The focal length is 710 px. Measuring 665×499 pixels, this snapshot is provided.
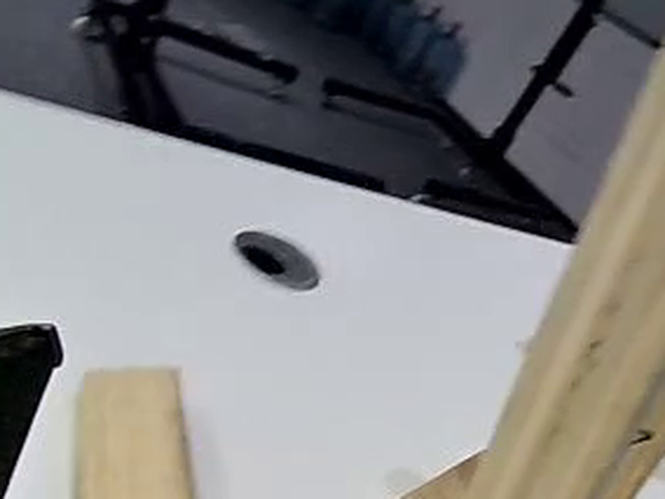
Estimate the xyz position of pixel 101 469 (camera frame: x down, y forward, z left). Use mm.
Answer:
(73, 242, 75)

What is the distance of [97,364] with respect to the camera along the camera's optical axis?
311mm

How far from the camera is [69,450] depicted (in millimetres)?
269

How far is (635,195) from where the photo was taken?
0.18 metres

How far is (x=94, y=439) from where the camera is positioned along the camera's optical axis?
0.25m

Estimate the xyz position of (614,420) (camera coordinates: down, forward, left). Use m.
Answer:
(0.050, 0.197, -0.083)

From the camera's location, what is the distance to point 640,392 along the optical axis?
0.637 ft

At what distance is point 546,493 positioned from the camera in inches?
8.36

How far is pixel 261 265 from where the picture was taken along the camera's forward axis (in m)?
0.44

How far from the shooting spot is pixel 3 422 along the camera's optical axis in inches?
3.52

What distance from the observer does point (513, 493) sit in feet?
0.71
